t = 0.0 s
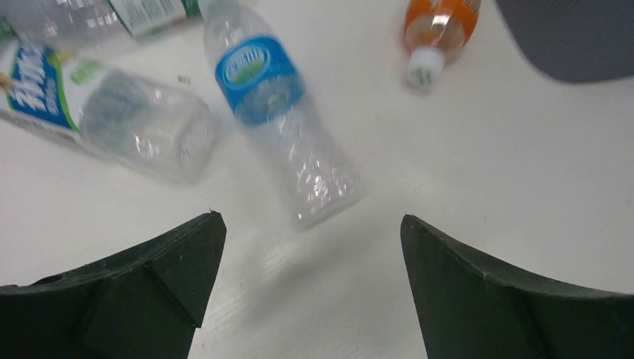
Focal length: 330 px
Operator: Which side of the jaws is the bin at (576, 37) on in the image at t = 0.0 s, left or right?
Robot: Right
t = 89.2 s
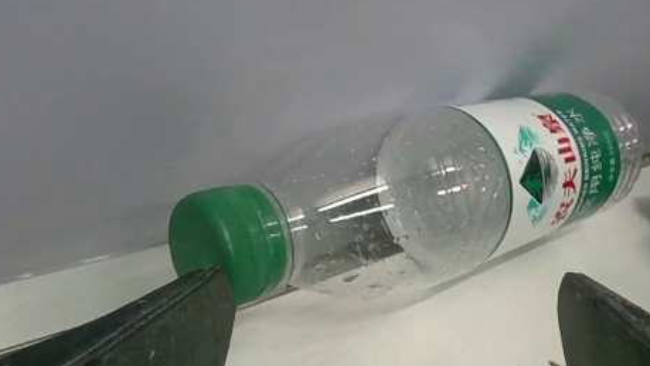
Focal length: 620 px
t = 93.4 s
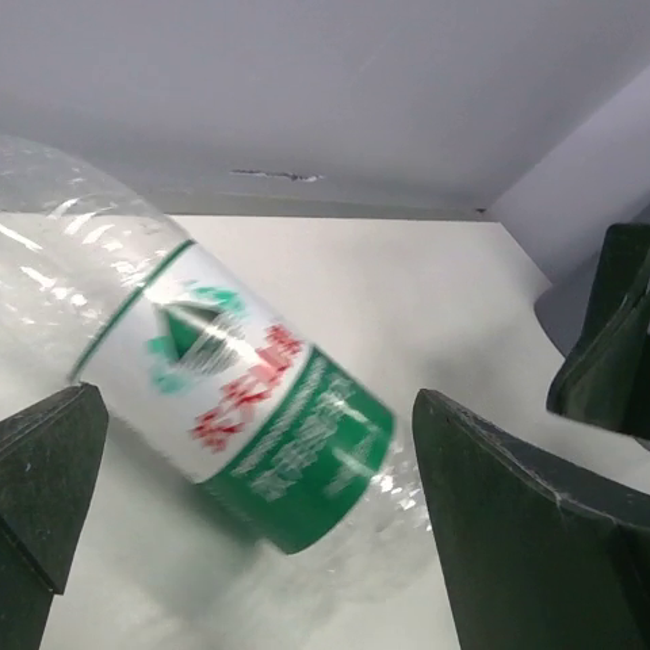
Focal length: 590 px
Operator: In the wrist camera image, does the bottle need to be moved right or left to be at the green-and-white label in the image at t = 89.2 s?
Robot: Right
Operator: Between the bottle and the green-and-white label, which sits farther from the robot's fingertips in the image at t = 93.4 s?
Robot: The bottle
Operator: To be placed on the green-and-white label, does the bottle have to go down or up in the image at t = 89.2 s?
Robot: Up
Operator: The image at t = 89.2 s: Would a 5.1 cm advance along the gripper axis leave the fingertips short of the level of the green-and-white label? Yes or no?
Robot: Yes
